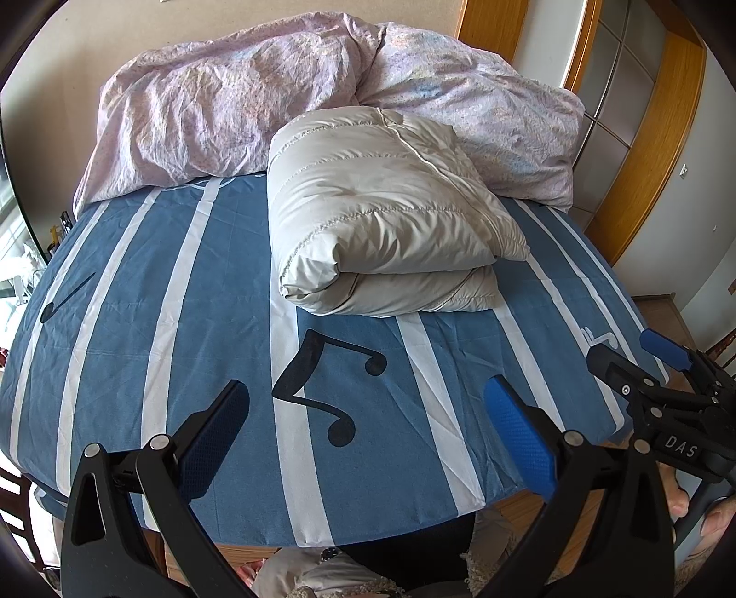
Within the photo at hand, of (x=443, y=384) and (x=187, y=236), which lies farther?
(x=187, y=236)

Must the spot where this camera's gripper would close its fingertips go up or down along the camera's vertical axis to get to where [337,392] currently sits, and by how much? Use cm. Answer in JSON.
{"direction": "down", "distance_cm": 4.8}

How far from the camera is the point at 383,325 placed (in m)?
0.30

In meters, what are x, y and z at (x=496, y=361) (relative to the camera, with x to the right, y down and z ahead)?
(0.145, 0.069, 0.288)

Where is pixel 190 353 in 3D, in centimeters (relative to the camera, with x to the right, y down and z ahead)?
(-17.4, 5.4, 23.6)

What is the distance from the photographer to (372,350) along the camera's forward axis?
276mm

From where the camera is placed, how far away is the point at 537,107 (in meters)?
0.45

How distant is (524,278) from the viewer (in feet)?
1.29

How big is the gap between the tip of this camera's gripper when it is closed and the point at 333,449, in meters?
0.12

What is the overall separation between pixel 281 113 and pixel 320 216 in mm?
325

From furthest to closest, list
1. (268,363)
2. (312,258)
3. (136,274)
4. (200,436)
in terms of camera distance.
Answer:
1. (136,274)
2. (268,363)
3. (312,258)
4. (200,436)

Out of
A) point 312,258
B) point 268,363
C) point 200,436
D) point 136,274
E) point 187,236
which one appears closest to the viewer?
point 200,436

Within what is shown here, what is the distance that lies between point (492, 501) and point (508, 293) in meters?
0.27

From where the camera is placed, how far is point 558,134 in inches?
19.02

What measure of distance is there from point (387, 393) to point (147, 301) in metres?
0.29

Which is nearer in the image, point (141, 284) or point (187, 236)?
point (141, 284)

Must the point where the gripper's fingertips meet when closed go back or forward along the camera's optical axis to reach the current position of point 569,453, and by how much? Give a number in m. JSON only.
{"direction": "back", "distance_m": 0.076}

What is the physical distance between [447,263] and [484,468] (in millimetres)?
195

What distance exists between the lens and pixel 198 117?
35.1 centimetres

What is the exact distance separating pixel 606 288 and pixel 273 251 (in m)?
0.62

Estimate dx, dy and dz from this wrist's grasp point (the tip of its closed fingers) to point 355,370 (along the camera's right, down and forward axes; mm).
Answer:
(-10, 32, 129)

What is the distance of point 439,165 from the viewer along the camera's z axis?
0.30 meters

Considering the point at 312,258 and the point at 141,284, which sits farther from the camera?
the point at 141,284

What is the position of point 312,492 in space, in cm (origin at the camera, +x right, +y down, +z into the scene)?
(-4.3, 15.3, 18.3)

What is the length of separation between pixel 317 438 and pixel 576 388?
0.32 meters

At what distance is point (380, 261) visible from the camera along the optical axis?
8.74 inches

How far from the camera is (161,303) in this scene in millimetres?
264
